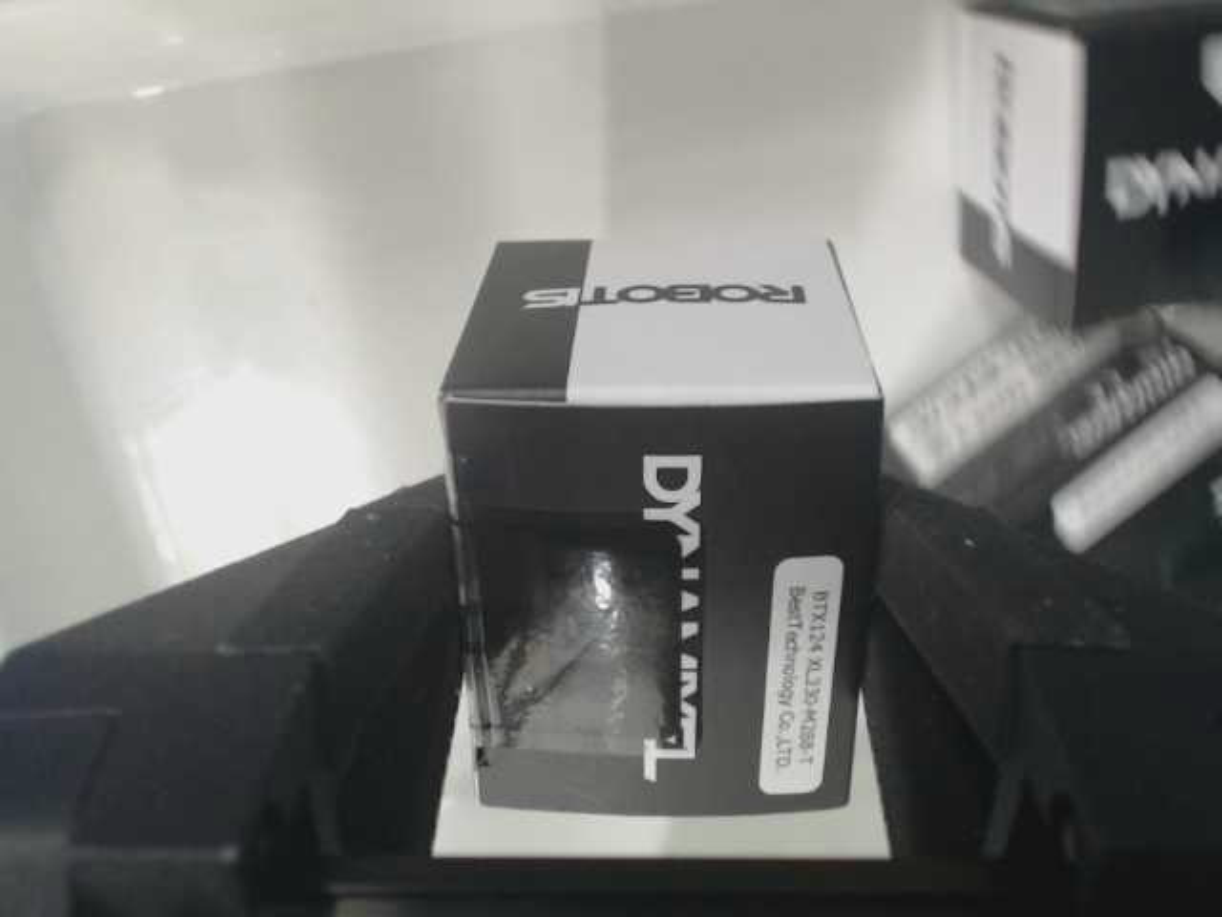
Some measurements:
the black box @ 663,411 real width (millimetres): 44
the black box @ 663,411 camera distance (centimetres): 12
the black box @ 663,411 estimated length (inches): 3
